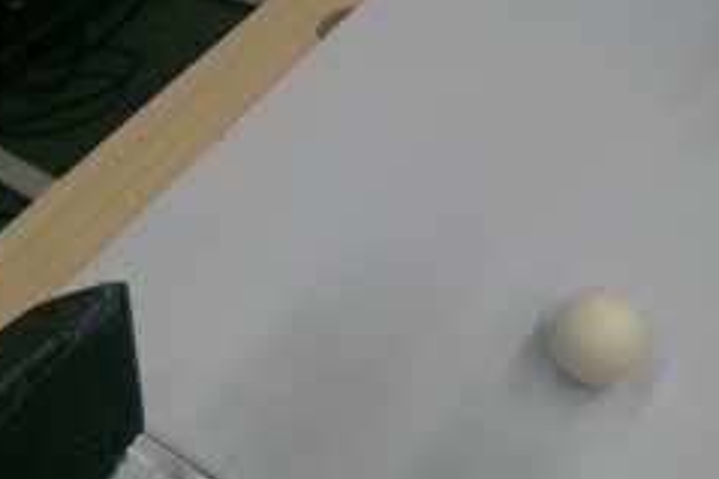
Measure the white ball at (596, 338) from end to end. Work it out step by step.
Physical span ≈ 3.8 cm
Edges: (552, 338), (648, 338)
Span in pixels = 648 - 552 = 96 px
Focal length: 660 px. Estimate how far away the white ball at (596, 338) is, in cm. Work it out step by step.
Distance from the camera = focal length * physical span / span in pixels = 660 * 3.8 / 96 = 26.1 cm
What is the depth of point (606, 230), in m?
0.336
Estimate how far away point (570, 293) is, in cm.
31.7
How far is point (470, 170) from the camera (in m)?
0.372
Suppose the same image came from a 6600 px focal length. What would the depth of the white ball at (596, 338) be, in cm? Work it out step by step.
Distance from the camera = focal length * physical span / span in pixels = 6600 * 3.8 / 96 = 261.2 cm
